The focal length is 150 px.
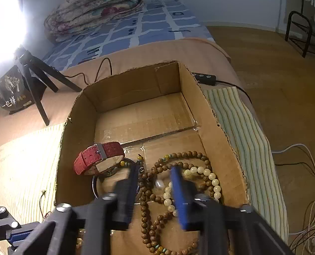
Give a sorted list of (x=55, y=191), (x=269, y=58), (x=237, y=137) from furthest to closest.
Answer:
(x=269, y=58) → (x=237, y=137) → (x=55, y=191)

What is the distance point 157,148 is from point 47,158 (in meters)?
0.213

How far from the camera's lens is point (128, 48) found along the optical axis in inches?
16.05

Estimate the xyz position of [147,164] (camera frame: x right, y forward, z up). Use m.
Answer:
(-0.013, 0.189, -0.047)

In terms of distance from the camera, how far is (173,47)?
0.363 m

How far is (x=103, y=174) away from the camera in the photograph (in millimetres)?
193

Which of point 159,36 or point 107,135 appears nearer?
point 107,135

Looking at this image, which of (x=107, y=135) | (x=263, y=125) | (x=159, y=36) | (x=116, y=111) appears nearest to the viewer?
(x=107, y=135)

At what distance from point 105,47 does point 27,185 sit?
20.48 inches

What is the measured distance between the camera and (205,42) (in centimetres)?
36.1

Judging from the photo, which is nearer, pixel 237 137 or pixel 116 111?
pixel 237 137

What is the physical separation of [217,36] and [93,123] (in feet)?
4.147

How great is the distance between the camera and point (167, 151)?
0.194 meters

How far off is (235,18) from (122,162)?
5.535 ft

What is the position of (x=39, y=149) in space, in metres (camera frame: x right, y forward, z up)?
(-0.249, 0.250, -0.047)

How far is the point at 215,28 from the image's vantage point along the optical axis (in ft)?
3.791

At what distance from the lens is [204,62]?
1.011 feet

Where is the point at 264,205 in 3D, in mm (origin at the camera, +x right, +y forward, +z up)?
(131, 135, -95)

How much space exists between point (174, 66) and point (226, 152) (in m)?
0.144

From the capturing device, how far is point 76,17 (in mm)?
713

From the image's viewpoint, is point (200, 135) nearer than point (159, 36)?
Yes

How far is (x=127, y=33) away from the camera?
21.72 inches

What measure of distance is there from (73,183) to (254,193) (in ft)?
0.717
